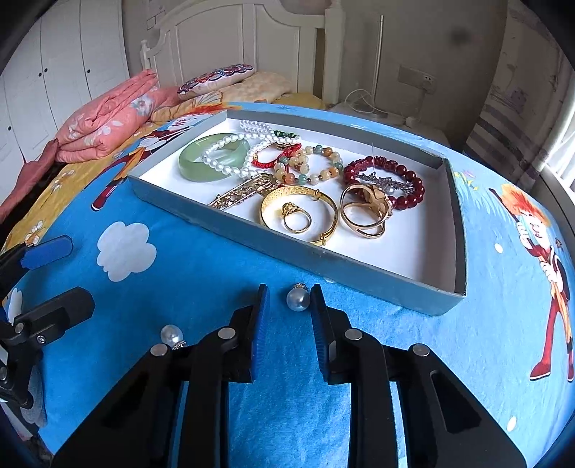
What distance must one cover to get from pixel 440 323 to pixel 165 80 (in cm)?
190.8

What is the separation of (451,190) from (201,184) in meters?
0.235

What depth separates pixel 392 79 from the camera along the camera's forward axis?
2.324 feet

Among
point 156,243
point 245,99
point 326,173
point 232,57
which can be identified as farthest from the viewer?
point 232,57

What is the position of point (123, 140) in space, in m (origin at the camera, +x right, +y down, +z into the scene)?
(-0.765, -0.449, 0.735)

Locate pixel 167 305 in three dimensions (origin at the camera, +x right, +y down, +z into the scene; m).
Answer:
(-0.080, 0.044, 0.126)

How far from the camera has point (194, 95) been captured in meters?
0.741

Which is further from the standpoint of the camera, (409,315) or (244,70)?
(244,70)

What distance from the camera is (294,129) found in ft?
0.813

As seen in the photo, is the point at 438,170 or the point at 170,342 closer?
the point at 170,342

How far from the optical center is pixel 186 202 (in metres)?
0.144

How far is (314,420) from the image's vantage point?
8.5 cm

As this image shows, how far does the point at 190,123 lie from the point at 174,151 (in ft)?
0.490

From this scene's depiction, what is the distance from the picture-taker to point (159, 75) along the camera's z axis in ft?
3.689

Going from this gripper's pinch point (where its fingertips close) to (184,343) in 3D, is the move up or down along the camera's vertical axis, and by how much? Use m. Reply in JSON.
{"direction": "down", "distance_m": 0.026}

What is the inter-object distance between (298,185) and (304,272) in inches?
3.41

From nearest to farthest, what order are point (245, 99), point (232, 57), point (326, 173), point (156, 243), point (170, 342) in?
point (170, 342) < point (156, 243) < point (326, 173) < point (245, 99) < point (232, 57)

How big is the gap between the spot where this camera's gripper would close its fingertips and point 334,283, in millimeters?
29

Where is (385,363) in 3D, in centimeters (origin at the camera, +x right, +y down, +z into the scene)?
(3.2, 4.2, 6.1)

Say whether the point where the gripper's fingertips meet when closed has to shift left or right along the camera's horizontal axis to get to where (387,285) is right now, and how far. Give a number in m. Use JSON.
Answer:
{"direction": "right", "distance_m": 0.053}

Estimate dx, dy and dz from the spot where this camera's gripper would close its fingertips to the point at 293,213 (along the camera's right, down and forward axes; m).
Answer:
(0.002, -0.056, 0.044)

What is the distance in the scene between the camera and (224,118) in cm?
27.0

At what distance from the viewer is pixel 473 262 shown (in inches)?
5.59

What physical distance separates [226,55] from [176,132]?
1040 mm

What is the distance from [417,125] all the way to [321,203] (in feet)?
2.842

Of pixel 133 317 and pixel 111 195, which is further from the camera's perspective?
pixel 111 195

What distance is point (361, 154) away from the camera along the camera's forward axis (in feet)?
0.746
